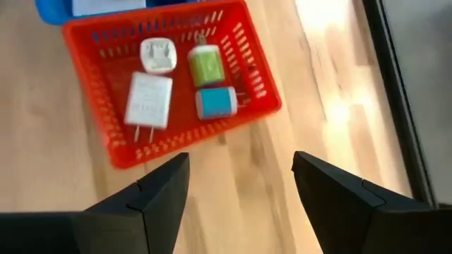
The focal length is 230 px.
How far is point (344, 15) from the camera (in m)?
0.344
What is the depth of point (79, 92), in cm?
21.2
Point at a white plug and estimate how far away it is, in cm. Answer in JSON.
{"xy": [157, 48], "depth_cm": 20.3}
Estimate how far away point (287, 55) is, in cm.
29.9
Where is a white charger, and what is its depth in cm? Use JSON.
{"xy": [150, 94], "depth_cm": 20.6}
